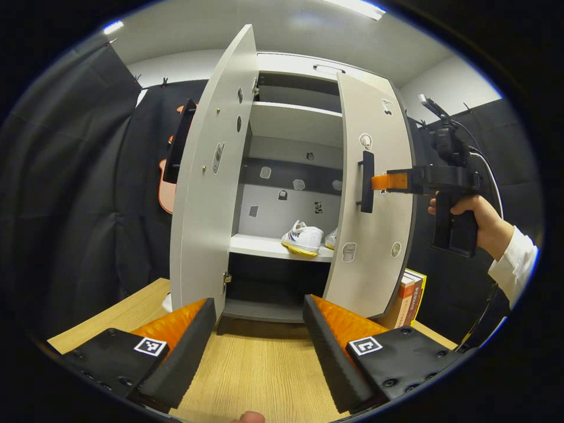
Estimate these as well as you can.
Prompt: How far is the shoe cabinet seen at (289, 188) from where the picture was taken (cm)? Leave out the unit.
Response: 72.6

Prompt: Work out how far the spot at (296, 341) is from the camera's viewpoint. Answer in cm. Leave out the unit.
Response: 50.0

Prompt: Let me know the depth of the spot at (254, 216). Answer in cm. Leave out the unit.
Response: 71.7

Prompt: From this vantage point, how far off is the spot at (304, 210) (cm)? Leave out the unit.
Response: 73.4

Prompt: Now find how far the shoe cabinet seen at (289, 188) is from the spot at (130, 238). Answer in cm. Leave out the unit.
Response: 84.4

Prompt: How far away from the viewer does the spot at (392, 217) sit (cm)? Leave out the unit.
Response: 42.1

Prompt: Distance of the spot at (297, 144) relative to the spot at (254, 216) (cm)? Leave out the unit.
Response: 37.6

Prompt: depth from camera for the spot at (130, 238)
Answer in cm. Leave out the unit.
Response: 72.5

